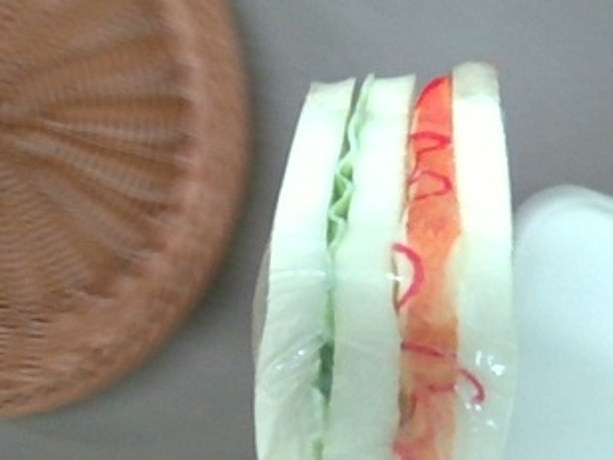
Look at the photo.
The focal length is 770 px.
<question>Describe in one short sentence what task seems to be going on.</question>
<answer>The robot seems to be picking up or moving a wrapped item of food.</answer>
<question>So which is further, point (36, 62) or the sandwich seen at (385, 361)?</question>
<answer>Point (36, 62)</answer>
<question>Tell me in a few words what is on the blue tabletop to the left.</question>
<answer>The surface is grey, not blue; a brown wicker item is there.</answer>
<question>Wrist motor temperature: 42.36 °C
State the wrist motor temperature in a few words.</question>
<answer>42.36 °C</answer>
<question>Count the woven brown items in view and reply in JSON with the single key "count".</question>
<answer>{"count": 1}</answer>
